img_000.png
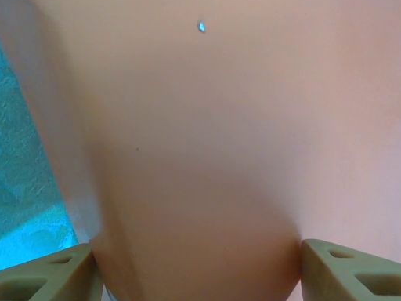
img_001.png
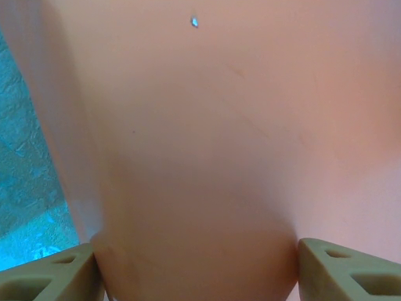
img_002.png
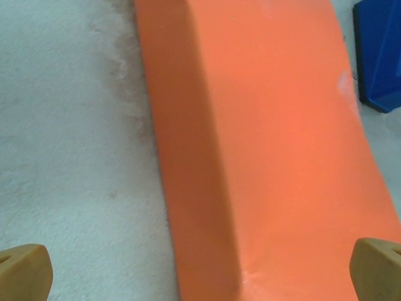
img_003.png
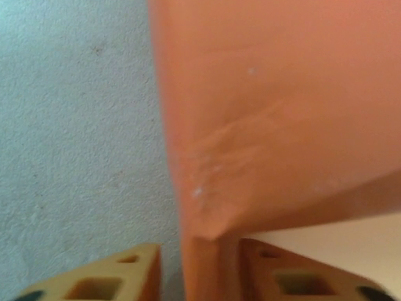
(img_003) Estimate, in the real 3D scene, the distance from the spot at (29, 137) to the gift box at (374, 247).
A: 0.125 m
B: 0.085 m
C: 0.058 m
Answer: A: 0.125 m
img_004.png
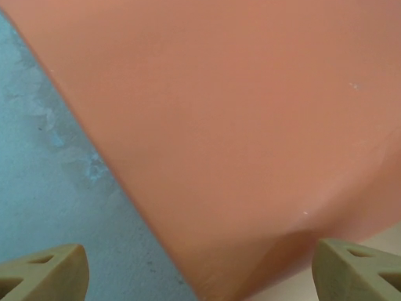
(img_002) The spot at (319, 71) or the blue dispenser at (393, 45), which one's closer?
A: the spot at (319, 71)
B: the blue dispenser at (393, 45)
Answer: A: the spot at (319, 71)
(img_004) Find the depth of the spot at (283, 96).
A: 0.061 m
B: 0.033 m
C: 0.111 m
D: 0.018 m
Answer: C: 0.111 m
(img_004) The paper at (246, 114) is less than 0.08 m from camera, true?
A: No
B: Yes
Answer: A: No
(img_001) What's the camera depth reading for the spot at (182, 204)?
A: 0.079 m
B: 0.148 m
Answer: A: 0.079 m
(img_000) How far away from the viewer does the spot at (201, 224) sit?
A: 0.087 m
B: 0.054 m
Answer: A: 0.087 m
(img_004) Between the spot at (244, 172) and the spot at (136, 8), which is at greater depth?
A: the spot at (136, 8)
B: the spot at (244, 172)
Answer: A: the spot at (136, 8)
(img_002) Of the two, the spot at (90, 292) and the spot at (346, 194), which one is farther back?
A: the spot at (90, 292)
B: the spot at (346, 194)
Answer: B: the spot at (346, 194)
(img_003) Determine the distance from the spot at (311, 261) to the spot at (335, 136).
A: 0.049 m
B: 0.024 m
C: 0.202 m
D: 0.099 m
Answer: A: 0.049 m
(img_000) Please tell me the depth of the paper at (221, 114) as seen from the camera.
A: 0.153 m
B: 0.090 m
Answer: B: 0.090 m
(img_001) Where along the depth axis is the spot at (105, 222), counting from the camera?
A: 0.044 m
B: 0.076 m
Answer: B: 0.076 m
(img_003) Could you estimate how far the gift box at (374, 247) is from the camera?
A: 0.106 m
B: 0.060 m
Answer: A: 0.106 m
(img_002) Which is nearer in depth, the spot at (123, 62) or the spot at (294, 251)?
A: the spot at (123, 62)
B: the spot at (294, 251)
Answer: B: the spot at (294, 251)
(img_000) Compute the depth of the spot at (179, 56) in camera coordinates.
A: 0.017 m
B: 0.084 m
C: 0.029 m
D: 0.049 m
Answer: B: 0.084 m
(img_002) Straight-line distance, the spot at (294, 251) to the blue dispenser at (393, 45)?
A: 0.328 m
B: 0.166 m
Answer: A: 0.328 m
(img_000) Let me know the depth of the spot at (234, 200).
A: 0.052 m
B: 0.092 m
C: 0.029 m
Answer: B: 0.092 m
